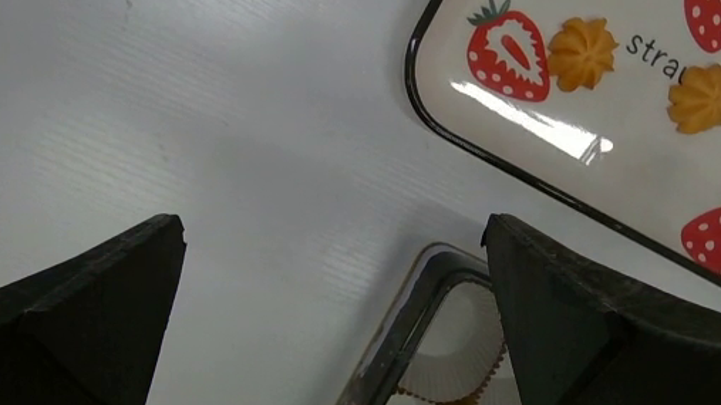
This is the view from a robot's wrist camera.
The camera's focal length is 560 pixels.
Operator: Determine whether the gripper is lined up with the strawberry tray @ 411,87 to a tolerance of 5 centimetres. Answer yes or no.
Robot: no
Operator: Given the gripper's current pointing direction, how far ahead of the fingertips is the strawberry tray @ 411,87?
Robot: About 145 millimetres, forward only.
